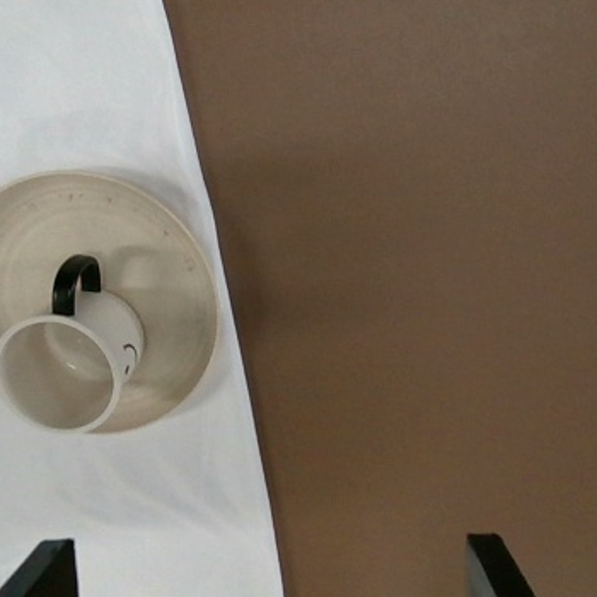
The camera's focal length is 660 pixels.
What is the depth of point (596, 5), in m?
0.48
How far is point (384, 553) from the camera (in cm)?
63.2
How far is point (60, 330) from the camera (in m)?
0.56
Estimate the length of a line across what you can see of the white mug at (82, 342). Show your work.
True size ≈ 11.4 cm
Edge pixels: (22, 413), (120, 299)
Apparent size = √((120 − 22)² + (413 − 299)²) = 150 px
